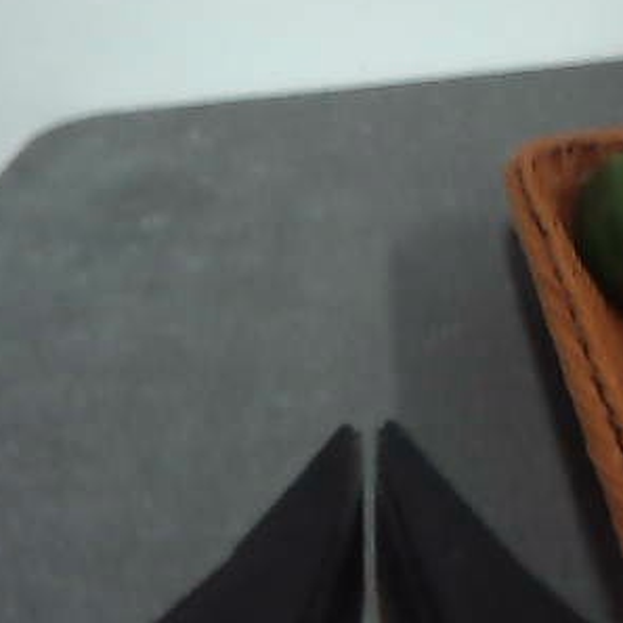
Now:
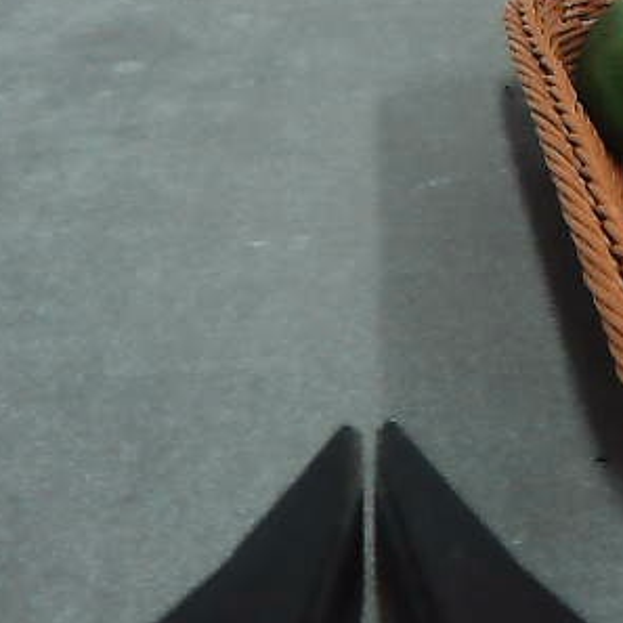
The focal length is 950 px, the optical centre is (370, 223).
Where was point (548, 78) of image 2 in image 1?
[546, 240]
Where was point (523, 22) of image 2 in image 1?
[521, 182]
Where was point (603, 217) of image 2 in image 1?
[601, 385]
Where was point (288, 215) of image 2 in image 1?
[308, 369]
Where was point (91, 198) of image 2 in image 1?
[122, 357]
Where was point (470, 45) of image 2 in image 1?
[476, 190]
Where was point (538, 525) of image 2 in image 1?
out of view
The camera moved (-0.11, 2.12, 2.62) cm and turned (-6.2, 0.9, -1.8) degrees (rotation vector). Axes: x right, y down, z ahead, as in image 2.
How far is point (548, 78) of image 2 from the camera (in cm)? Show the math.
Same point in image 1: (546, 240)
Lens distortion: small
With the camera's turn undone = (546, 240) rotated by (6.2, -0.9, 1.8) degrees = (532, 142)
Shift in y = 142 − 78 = 64 px
Pixels from centre = 142 − 223 = -81 px
Depth = (focal length × move down − pixels from centre × move ahead) / shift = (950 × 2.12 − (-81) × 2.62) / 64 = (2014 − (-212.22)) / 64 = 2226.22 / 64 = 34.8 cm
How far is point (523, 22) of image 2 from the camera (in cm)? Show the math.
Same point in image 1: (521, 182)
Lens distortion: small
With the camera's turn undone = (521, 182) rotated by (6.2, -0.9, 1.8) degrees = (510, 83)
Shift in y = 83 − 22 = 61 px
Pixels from centre = 83 − 223 = -140 px
Depth = (focal length × move down − pixels from centre × move ahead) / shift = (950 × 2.12 − (-140) × 2.62) / 61 = (2014 − (-366.8)) / 61 = 2380.8 / 61 = 39.0 cm
